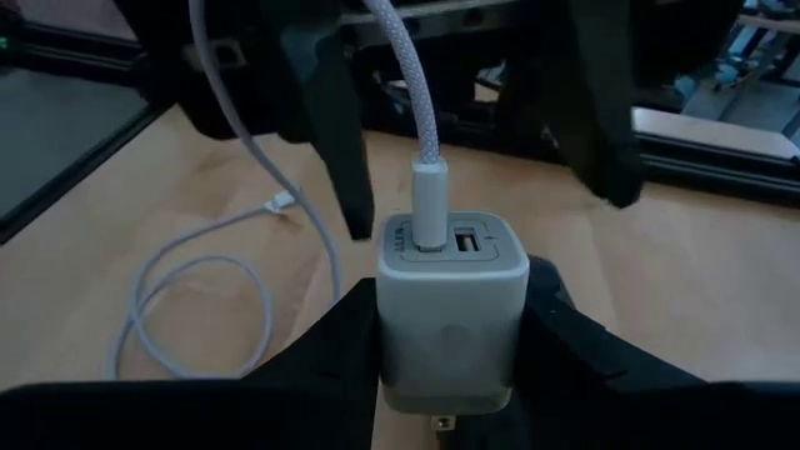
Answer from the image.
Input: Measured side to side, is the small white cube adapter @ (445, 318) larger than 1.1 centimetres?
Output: yes
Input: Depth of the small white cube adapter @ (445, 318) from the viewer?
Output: From where the picture was taken, the small white cube adapter @ (445, 318) is about 7.9 centimetres away.
